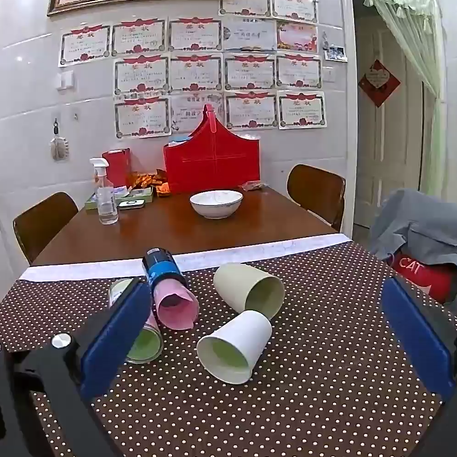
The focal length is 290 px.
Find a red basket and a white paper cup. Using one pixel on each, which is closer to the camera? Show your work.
Red basket: at (217, 159), depth: about 118.2 cm
White paper cup: at (247, 336), depth: about 30.5 cm
Depths: 30.5 < 118.2
Closer to the camera: white paper cup
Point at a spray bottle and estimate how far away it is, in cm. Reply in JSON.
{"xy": [104, 188], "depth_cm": 81.3}
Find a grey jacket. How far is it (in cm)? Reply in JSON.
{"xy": [437, 232], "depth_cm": 67.6}
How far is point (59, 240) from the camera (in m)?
0.68
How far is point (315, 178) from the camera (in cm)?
117.2
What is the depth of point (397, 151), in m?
2.19
